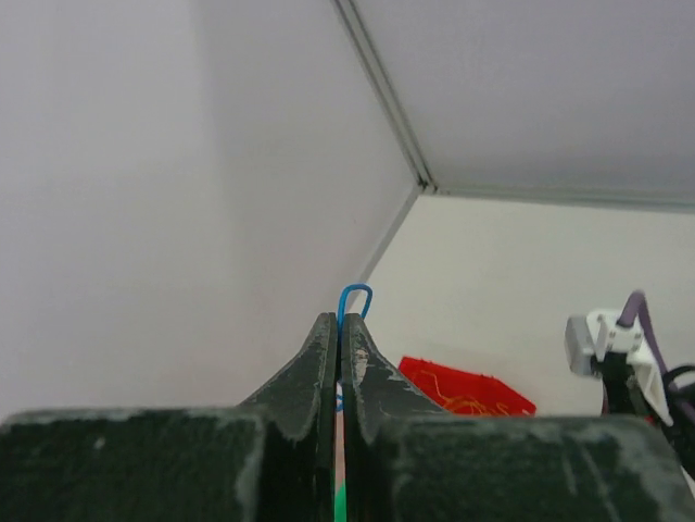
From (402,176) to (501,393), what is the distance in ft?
1.81

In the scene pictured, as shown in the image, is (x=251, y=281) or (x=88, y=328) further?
(x=251, y=281)

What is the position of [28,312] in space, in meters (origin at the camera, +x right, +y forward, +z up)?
(-0.354, 0.516, -0.057)

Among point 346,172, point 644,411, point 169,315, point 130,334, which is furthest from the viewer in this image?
point 346,172

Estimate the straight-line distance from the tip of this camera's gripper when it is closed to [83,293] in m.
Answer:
0.52

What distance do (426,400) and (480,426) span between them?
5.1 centimetres

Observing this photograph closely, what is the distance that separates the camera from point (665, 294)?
638 millimetres

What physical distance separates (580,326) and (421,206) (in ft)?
2.22

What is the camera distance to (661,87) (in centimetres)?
65.6

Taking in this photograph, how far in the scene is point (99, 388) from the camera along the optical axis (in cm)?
58.5

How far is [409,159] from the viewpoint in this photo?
1014mm

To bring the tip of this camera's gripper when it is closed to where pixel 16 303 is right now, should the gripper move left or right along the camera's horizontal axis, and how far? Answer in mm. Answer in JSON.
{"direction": "left", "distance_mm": 358}

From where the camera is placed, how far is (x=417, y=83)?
86.6cm

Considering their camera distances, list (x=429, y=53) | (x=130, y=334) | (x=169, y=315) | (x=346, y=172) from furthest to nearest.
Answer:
1. (x=346, y=172)
2. (x=429, y=53)
3. (x=169, y=315)
4. (x=130, y=334)

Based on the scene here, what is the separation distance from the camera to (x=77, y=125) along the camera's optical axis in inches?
20.72

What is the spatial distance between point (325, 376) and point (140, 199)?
57.2 centimetres

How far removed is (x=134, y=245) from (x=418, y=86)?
57.5cm

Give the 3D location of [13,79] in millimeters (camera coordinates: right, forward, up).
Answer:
(-342, 476, 185)

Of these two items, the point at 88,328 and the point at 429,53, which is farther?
the point at 429,53

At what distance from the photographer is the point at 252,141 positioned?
709 mm

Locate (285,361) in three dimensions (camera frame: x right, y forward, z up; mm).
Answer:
(-110, 825, -177)

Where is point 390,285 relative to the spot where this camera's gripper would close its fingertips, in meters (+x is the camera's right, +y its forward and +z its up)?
(0.082, 0.731, -0.027)

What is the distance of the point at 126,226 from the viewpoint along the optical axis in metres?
0.58

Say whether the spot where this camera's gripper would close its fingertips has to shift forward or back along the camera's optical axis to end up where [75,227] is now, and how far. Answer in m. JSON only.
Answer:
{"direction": "forward", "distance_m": 0.391}

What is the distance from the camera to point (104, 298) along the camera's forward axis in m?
0.58

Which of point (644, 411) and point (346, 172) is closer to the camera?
point (644, 411)

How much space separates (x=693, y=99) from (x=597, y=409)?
44.9 cm
